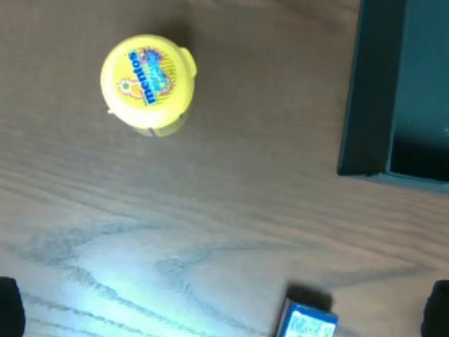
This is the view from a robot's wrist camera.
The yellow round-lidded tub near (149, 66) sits 26.0 centimetres from the camera.
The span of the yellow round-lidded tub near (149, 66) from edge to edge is 5.5 centimetres.
